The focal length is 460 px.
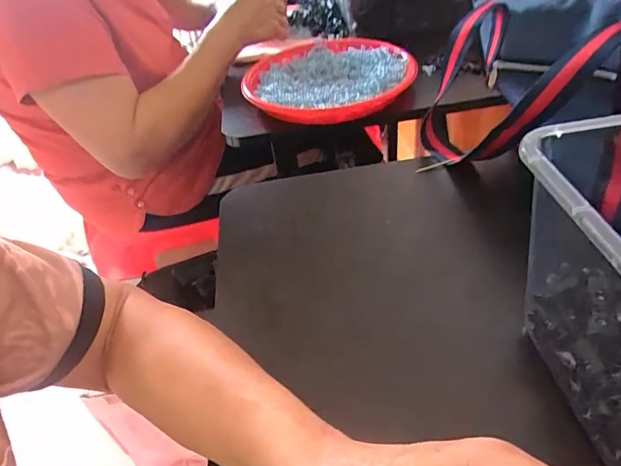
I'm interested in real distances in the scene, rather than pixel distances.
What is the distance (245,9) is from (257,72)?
0.515ft

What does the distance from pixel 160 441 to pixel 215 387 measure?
0.66 m

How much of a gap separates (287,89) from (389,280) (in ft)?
1.20

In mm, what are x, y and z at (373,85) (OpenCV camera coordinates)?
(85, -199, 623)

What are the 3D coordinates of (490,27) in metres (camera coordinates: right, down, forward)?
(0.183, -0.208, 0.467)

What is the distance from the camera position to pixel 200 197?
894 millimetres

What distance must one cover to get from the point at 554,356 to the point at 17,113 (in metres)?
0.80

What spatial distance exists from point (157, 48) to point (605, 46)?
0.67 metres

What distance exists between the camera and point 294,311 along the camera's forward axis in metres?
0.38

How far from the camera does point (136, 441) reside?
789 millimetres

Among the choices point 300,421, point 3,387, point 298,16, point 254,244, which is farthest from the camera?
point 298,16

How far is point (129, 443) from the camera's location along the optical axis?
0.78 m

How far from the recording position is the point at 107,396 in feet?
2.23

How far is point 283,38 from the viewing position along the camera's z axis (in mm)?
785

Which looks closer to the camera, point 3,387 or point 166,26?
point 3,387

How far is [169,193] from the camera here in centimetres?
87.3

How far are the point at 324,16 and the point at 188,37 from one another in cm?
33.8

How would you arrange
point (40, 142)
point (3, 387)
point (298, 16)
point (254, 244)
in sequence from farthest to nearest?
1. point (298, 16)
2. point (40, 142)
3. point (254, 244)
4. point (3, 387)

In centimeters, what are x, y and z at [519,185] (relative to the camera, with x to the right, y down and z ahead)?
(19.1, -4.3, 42.1)

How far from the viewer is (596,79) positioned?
378 mm

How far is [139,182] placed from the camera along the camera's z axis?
848 millimetres

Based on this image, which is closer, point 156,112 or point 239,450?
point 239,450
